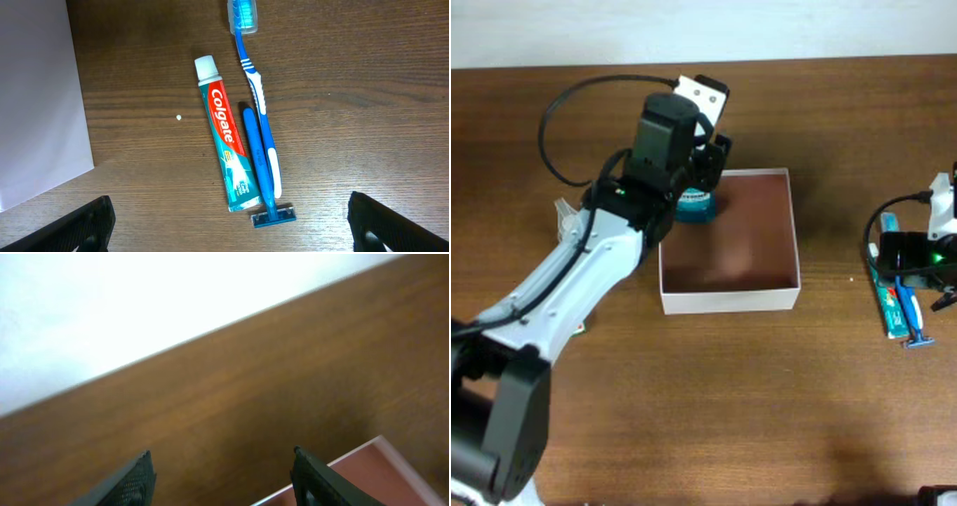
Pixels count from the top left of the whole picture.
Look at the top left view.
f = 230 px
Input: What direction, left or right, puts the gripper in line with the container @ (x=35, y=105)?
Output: left
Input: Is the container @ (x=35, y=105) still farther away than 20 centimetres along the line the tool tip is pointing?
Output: no
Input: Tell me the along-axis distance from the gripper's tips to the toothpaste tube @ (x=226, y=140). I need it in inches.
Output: about 4.1 inches
